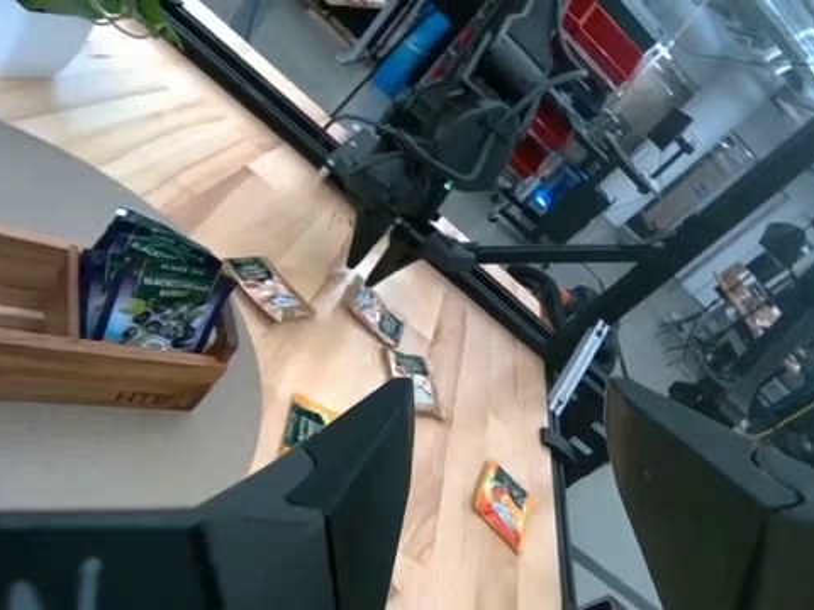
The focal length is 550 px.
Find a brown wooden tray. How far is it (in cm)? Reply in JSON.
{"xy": [4, 349], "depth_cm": 25.7}
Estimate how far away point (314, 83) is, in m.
3.349
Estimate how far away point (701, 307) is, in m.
5.218
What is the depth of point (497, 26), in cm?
50.1
